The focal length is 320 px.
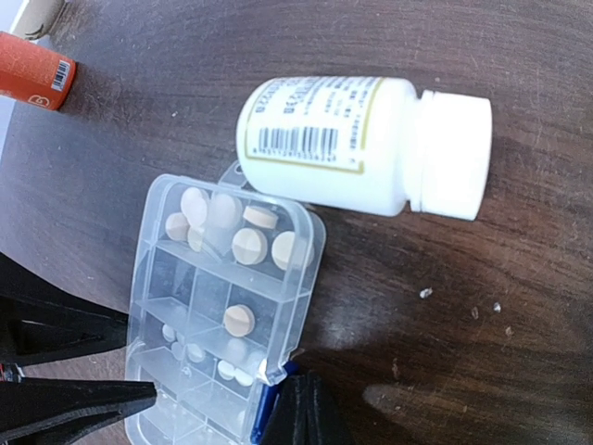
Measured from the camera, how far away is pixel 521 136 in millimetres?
73

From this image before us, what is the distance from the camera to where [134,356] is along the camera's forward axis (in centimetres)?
11.0

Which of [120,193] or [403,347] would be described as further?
[120,193]

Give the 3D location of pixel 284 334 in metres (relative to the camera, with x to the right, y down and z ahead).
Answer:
(-0.005, 0.032, 0.084)

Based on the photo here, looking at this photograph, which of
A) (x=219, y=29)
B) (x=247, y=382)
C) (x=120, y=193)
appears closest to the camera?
(x=247, y=382)

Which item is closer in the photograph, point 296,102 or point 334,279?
point 296,102

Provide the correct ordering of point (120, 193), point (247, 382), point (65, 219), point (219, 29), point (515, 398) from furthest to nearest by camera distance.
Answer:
point (65, 219) → point (120, 193) → point (219, 29) → point (247, 382) → point (515, 398)

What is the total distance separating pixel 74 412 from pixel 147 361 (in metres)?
0.044

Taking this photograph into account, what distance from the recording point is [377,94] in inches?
2.43

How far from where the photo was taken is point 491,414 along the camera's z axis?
0.069 metres

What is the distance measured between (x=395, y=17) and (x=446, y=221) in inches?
2.90

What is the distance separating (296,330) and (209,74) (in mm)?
113

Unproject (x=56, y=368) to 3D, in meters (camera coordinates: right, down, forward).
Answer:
(-0.211, 0.128, 0.193)

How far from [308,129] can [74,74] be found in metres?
0.279

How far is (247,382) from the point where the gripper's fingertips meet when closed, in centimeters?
2.0

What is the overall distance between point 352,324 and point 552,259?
2.46 inches

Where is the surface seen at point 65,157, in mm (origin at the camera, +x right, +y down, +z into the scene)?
(-187, -50, 198)

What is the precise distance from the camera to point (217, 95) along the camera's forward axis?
0.125 meters

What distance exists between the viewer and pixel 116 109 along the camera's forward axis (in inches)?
6.49

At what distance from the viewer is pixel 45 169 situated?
220 millimetres

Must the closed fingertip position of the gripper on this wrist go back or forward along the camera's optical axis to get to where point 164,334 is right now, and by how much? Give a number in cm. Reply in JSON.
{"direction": "forward", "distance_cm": 2.0}

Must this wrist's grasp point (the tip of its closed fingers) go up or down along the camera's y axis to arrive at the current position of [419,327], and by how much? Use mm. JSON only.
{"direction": "up", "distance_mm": 24}

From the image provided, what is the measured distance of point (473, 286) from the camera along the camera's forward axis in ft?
0.253

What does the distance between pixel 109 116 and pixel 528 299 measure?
0.227 metres

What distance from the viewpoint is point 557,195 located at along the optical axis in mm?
68

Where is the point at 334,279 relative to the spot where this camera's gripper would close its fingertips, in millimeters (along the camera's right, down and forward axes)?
(9, -36, 3)

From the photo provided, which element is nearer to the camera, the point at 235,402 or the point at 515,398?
the point at 515,398
